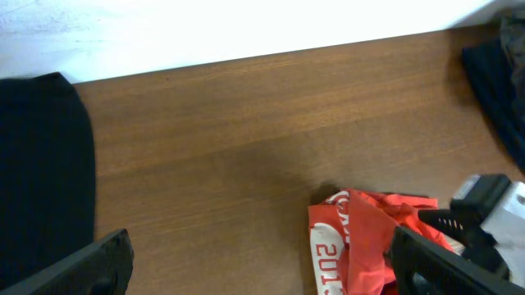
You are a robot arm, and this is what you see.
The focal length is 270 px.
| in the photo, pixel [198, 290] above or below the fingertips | below |
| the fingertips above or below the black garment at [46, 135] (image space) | below |
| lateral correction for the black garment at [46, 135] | left |
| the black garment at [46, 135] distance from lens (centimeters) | 37.2 |
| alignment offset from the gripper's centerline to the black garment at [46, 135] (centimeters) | 30.6 to the left; 7.6 down |
